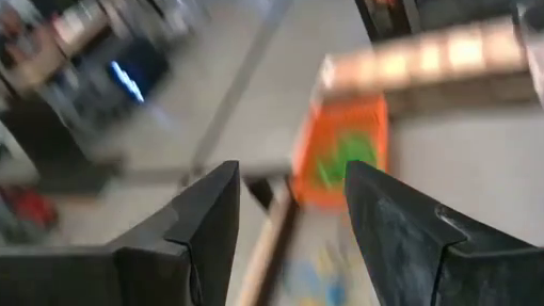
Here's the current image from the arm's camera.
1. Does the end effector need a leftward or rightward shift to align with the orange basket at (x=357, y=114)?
right
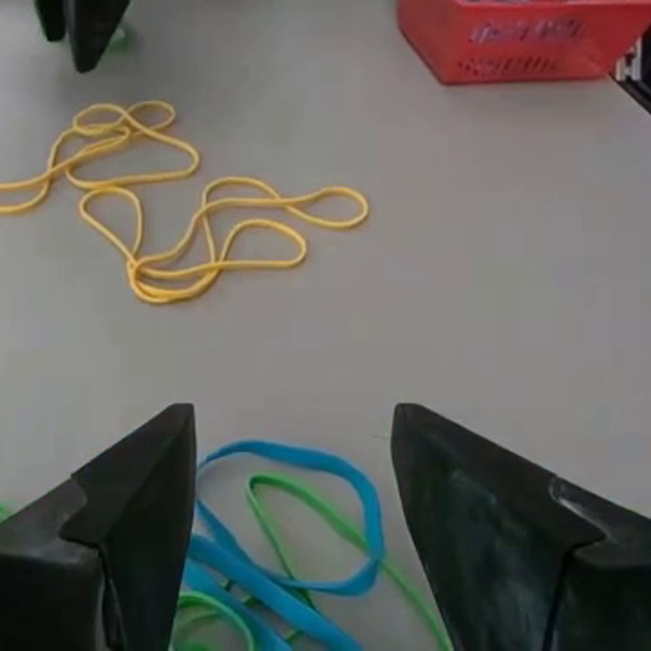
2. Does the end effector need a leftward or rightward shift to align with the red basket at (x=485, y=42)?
right
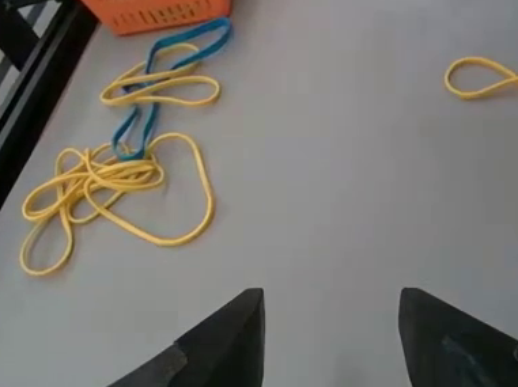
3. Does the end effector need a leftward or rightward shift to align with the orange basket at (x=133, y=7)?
left
